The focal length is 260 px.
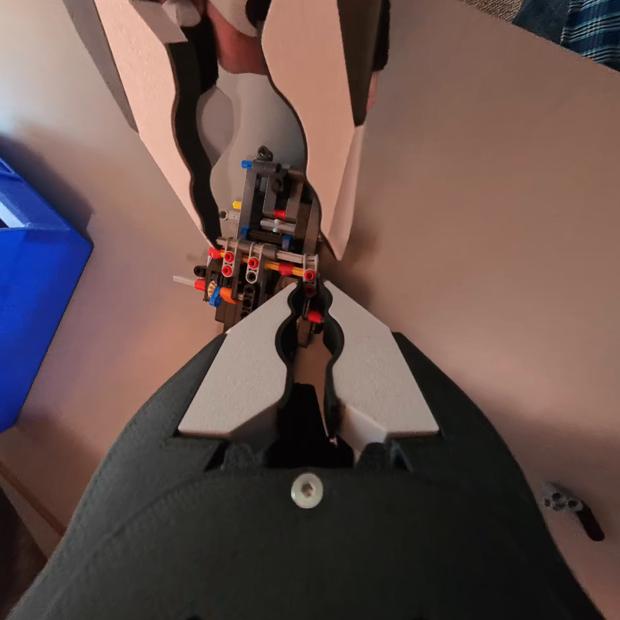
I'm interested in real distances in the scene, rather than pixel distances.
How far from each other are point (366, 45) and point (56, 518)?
1.701 ft

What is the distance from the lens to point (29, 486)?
319 millimetres

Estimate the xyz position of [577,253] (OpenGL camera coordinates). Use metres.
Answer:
(0.140, 0.030, -0.136)

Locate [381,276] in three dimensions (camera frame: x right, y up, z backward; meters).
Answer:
(0.046, 0.021, -0.166)

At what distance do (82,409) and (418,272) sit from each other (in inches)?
13.52

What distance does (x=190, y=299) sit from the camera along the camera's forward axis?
0.21 m

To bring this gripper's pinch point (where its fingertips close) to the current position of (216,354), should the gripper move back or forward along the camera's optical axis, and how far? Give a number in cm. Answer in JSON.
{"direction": "back", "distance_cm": 6.6}

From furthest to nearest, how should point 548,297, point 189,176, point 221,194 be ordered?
point 221,194 → point 548,297 → point 189,176

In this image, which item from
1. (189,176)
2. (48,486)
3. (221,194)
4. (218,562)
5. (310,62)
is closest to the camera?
(218,562)

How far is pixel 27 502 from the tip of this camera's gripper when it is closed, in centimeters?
47.2

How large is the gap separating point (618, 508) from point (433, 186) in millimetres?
212

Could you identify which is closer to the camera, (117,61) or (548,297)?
(117,61)

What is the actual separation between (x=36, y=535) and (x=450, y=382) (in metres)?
0.54

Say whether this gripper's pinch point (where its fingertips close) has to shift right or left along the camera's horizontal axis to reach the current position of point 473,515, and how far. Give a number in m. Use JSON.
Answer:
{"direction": "right", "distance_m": 0.029}

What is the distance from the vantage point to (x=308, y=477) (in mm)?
52

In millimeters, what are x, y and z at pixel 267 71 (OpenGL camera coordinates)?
(-14, 79, -86)

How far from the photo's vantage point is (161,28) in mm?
90

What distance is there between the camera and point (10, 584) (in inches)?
11.99

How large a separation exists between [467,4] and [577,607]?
22.7 centimetres

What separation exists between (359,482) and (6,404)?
0.40 meters

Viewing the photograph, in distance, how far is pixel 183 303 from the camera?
0.21m

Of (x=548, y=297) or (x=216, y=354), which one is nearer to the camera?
(x=216, y=354)

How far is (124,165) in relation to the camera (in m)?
0.21

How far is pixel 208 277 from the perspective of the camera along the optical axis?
0.552 feet

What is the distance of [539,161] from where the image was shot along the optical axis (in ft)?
0.44

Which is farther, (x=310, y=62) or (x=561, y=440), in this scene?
(x=561, y=440)

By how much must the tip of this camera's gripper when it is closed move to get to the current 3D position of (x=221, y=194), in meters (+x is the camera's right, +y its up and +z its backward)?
(-0.064, 0.068, -0.036)
